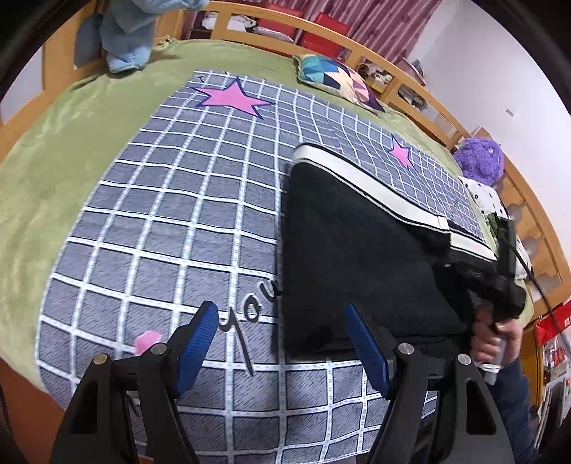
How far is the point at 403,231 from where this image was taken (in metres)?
0.28

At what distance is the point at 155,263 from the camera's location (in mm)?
157

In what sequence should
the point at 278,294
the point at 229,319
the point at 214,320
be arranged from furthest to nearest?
1. the point at 278,294
2. the point at 229,319
3. the point at 214,320

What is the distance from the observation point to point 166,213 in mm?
185

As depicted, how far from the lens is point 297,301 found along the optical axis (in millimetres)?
177

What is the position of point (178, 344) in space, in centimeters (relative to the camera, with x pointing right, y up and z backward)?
(-4.1, -3.8, -7.4)

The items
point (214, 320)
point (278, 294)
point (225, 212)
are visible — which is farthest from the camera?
point (225, 212)

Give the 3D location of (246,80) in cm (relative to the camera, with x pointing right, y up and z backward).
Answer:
(-8.4, 38.8, -39.7)

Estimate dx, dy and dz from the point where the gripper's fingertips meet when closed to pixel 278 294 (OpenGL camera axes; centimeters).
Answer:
(-0.3, -0.5, -5.5)

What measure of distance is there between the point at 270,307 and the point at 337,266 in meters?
0.08

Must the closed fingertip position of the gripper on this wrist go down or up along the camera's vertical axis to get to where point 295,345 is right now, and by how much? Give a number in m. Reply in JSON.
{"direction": "down", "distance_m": 0.043}

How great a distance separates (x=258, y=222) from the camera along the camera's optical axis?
218mm

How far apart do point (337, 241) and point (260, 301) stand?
107 millimetres

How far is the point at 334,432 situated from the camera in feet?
0.46

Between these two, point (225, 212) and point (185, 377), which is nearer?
point (185, 377)

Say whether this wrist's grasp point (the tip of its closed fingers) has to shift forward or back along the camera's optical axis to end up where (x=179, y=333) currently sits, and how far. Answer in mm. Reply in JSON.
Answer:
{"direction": "back", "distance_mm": 50}

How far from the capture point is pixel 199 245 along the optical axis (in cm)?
18.1

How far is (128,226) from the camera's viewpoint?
0.534ft

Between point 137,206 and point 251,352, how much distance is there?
16.8 cm

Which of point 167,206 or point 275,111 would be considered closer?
point 167,206

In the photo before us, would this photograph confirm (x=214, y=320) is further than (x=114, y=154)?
No

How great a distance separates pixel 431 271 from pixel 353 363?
0.20 metres

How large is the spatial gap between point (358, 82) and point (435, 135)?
83.2cm

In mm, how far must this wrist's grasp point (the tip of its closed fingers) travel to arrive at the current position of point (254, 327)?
48

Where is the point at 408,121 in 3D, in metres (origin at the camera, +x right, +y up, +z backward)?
(0.699, 0.706, -0.927)

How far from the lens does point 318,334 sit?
0.557 feet

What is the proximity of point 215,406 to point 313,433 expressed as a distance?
0.09 meters
